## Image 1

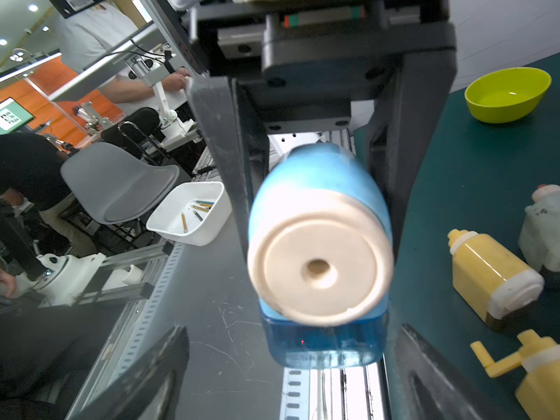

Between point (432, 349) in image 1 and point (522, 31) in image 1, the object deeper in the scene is point (522, 31) in image 1.
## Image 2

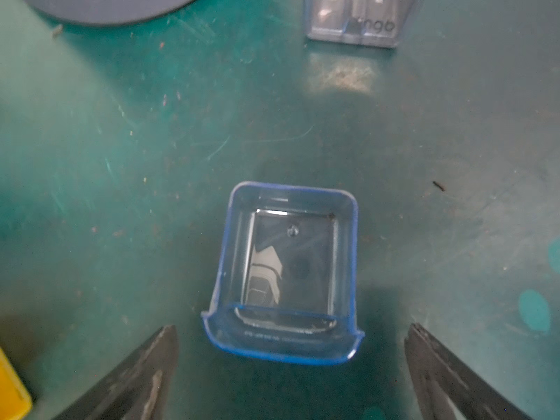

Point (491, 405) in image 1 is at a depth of 0.059 m.
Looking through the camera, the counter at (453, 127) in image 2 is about 0.118 m away.
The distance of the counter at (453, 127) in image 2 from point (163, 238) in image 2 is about 0.158 m.
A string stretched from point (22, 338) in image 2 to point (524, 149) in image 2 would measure 0.261 m.
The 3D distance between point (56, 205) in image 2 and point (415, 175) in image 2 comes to 0.186 m.
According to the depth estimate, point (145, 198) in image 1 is 1.057 m from the camera.
